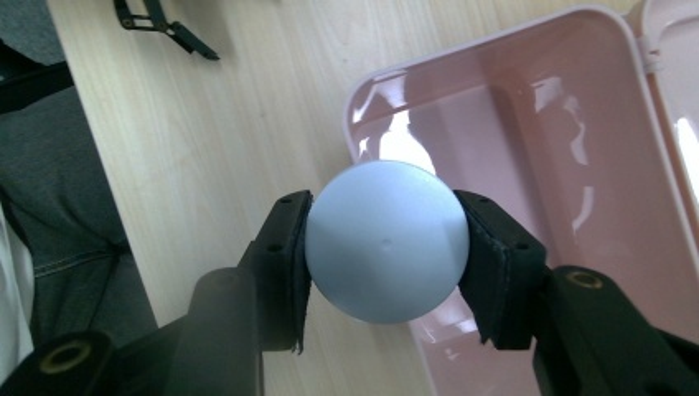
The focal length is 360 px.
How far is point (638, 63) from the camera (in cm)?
18.7
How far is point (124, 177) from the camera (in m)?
0.316
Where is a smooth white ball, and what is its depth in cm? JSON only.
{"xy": [386, 226], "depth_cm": 8.5}
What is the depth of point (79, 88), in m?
0.312
